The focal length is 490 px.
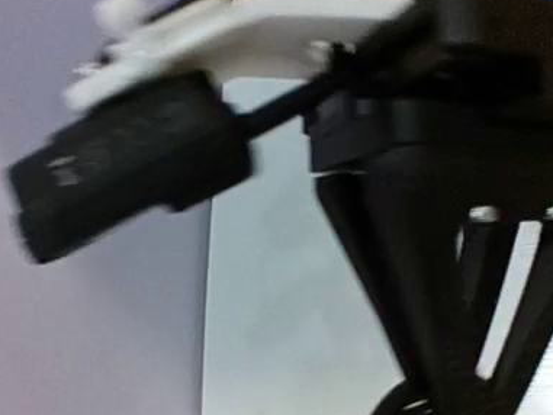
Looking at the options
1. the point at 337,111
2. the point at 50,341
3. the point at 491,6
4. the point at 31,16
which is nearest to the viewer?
the point at 491,6

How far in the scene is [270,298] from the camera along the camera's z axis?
20.86 inches

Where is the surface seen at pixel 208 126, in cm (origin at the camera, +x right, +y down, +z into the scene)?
(-1.3, -1.5, 9.2)

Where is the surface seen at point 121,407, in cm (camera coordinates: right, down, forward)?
(-17.1, 21.3, 48.8)

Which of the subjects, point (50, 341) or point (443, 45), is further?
point (50, 341)

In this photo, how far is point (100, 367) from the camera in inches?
19.03

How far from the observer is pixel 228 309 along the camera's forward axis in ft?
1.862

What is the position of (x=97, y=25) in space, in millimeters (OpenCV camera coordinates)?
(-231, -238, 586)

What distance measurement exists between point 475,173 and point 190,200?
57mm

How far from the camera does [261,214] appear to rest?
0.575 metres

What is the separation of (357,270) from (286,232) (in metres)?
0.403

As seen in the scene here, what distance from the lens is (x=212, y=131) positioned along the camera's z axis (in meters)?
0.092

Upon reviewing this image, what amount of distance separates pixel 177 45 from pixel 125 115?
0.017m

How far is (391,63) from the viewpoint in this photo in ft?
0.336

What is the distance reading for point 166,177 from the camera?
9.1 centimetres

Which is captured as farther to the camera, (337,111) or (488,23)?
(337,111)

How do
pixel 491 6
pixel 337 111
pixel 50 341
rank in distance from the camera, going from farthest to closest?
1. pixel 50 341
2. pixel 337 111
3. pixel 491 6

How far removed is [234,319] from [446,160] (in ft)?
1.606

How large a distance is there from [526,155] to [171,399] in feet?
1.751

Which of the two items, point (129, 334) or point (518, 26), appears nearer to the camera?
point (518, 26)

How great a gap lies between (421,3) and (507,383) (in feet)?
0.304

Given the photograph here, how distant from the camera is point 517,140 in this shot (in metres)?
0.096

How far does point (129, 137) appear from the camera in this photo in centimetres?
9.0
